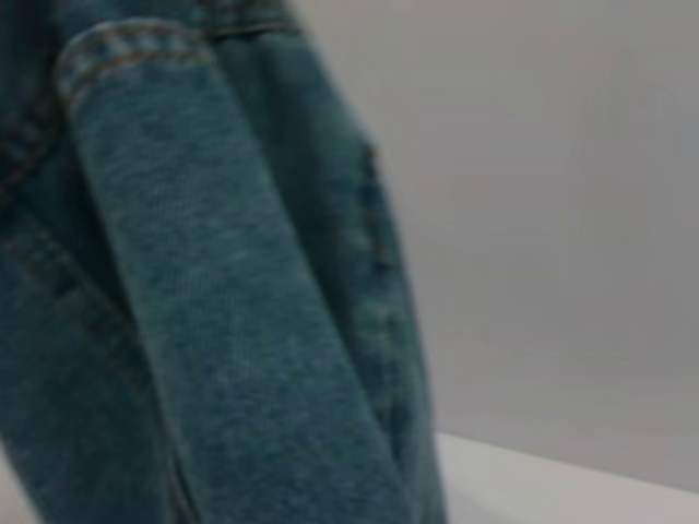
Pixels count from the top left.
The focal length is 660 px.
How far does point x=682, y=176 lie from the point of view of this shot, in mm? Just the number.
308
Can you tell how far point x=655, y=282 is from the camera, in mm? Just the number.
328
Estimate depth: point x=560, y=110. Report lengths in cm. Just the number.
32.8
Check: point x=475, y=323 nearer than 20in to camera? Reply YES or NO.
YES.
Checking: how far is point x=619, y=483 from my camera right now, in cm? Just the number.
36.2
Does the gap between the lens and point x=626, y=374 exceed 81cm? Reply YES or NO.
NO.
